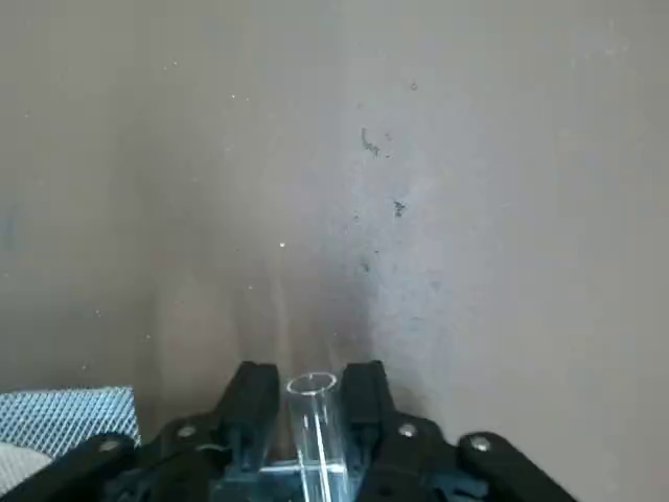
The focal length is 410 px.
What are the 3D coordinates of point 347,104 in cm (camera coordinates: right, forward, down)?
(0.5, 19.5, -7.3)

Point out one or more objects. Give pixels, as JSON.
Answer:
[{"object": "upright clear glass tube", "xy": [312, 419]}, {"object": "mesh", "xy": [63, 412]}]

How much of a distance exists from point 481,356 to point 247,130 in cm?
15.2

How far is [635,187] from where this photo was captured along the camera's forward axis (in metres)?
0.193

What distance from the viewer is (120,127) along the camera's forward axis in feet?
0.631

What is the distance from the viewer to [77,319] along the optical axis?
0.603 feet

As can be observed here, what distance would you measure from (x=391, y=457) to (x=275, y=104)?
164 mm

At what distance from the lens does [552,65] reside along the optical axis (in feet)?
0.649

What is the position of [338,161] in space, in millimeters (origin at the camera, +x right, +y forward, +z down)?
(0, 192, -45)

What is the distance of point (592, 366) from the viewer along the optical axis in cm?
18.5

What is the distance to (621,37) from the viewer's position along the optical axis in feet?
0.655

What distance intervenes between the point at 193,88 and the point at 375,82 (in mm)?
88

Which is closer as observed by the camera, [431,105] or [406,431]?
[406,431]

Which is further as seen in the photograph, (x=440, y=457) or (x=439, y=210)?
(x=439, y=210)

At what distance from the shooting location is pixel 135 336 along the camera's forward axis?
0.183m

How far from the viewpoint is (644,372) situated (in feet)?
0.606

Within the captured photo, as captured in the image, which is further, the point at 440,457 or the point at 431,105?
the point at 431,105

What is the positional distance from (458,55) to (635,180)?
0.104 meters
